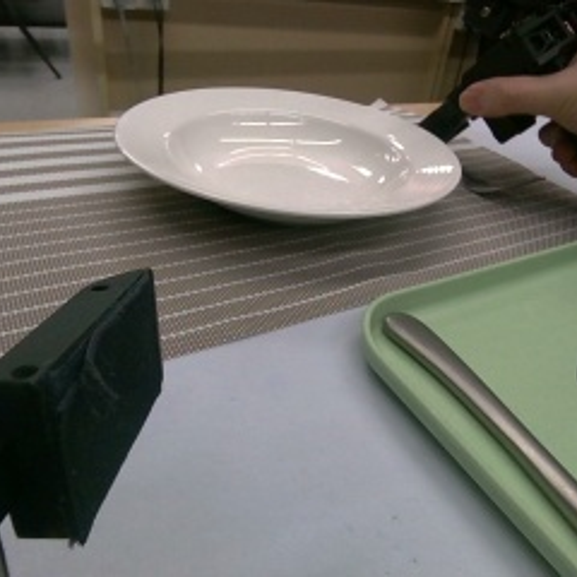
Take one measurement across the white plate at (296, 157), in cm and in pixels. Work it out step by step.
True size ≈ 19.8 cm
Edges: (115, 132), (458, 181)
Size in pixels = sqrt((458 - 115)^2 + (181 - 132)^2) = 346 px
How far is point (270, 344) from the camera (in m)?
0.218
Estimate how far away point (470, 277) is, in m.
0.258
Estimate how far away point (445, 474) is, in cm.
17.6
